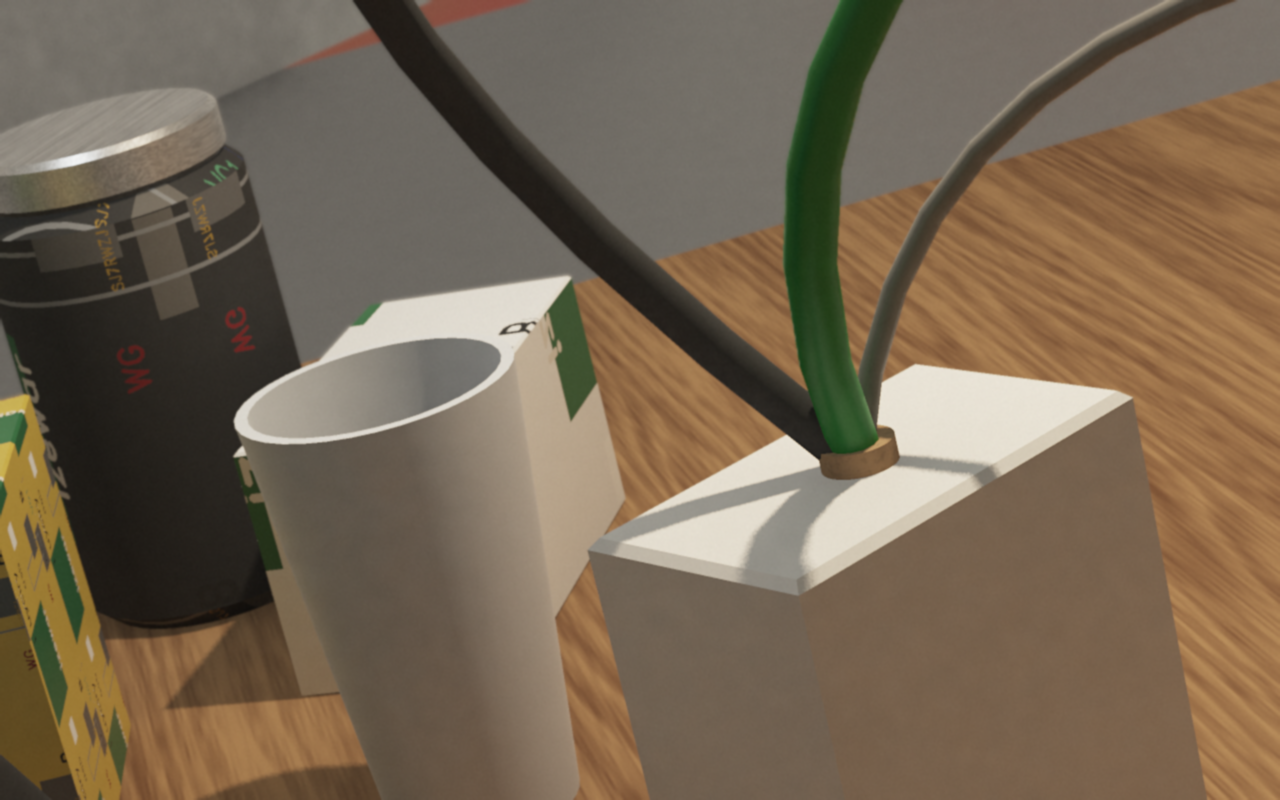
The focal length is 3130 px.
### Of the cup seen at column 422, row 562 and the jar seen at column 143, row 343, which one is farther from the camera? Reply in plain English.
Farther: the jar

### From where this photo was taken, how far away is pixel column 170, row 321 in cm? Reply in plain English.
About 87.6 centimeters.

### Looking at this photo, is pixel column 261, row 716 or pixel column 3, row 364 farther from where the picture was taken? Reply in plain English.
Pixel column 3, row 364 lies farther out.

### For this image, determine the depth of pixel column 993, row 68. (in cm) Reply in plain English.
The depth is 425.2 centimeters.

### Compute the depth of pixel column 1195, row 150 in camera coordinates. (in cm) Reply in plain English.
It's roughly 113.1 centimeters from the lens.

